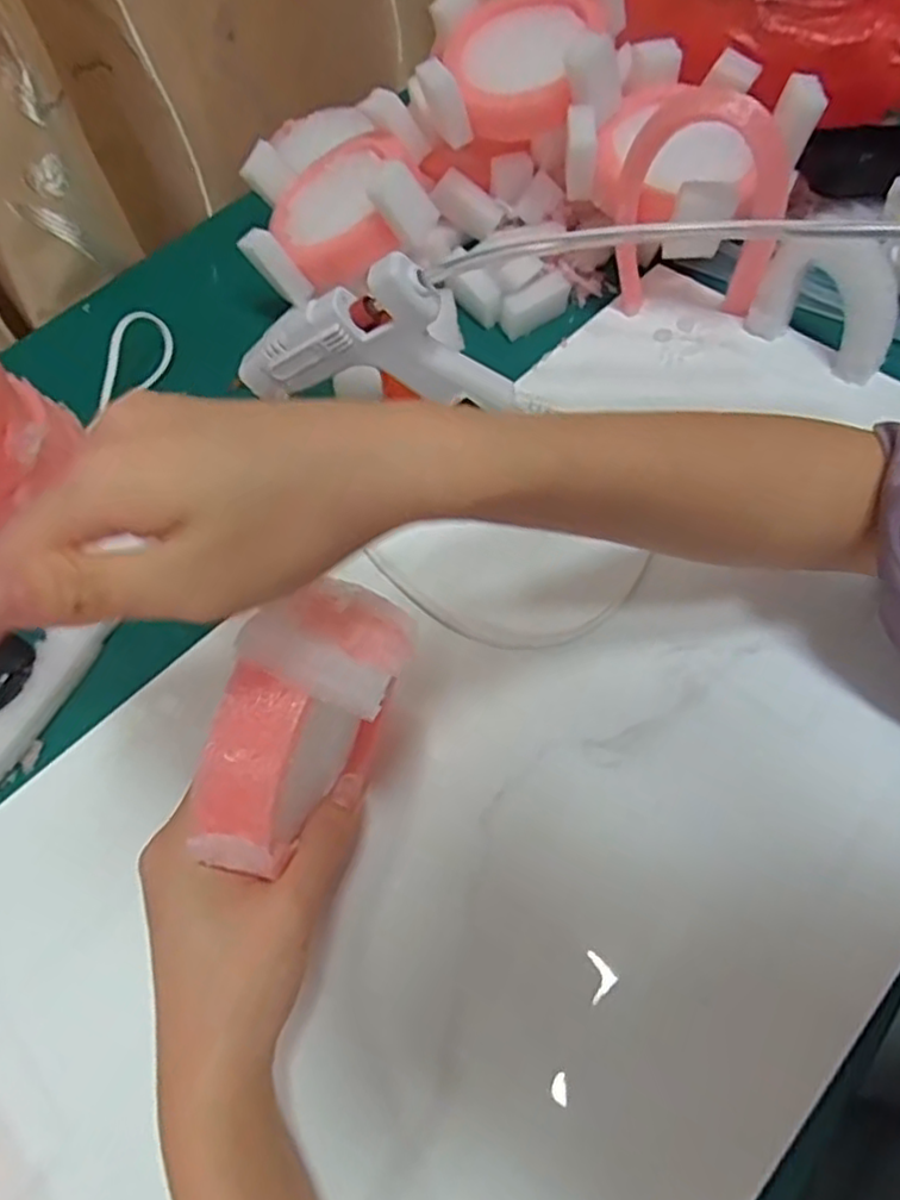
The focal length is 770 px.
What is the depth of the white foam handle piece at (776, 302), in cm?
42.0
